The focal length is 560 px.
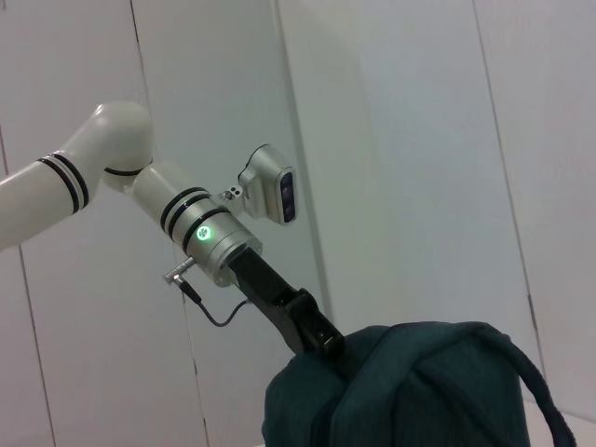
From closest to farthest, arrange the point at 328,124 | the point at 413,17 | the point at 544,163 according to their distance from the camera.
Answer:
the point at 544,163 < the point at 413,17 < the point at 328,124

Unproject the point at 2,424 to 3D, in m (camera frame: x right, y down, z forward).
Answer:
(-0.756, 0.496, 1.422)

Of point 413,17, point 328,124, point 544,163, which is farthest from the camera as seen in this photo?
point 328,124

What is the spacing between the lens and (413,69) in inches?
35.86

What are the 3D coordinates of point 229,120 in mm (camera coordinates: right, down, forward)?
(-198, -280, 1495)

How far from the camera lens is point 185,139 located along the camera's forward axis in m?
1.48

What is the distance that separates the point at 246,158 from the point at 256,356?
0.53 metres

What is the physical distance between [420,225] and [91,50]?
990 mm

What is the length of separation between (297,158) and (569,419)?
0.98 meters

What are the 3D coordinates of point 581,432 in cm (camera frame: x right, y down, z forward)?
(32.0, 23.8, 65.6)

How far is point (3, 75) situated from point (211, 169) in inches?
22.02

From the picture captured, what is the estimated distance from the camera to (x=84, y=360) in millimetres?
1447

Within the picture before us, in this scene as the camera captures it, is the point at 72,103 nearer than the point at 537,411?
No

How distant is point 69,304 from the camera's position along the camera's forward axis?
1444 mm

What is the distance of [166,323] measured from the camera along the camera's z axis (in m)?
1.48

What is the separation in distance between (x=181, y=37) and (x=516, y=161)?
3.434 feet

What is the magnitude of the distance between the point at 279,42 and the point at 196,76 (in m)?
0.24

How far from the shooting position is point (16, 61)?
4.678 ft

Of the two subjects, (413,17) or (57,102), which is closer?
(413,17)

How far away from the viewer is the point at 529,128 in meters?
0.69

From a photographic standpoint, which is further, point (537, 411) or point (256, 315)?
point (256, 315)

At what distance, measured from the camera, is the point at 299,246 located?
4.969 ft

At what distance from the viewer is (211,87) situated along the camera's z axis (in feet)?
4.89
